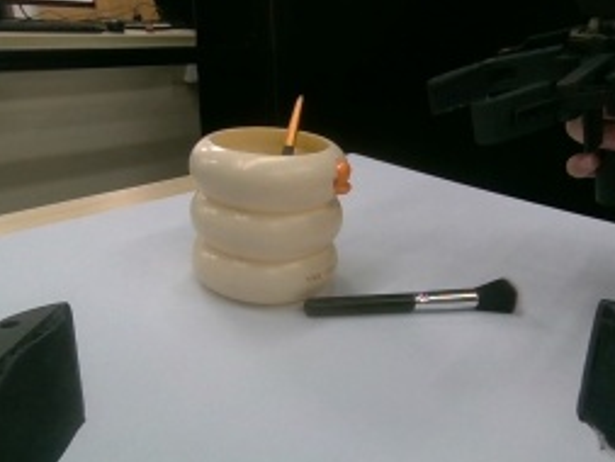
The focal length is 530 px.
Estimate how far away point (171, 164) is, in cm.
189.9
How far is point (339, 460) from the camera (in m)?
0.234
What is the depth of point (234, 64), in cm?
144.3
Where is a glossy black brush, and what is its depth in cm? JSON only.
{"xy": [492, 297], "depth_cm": 35.6}
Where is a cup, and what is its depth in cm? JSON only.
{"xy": [266, 200], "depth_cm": 31.2}
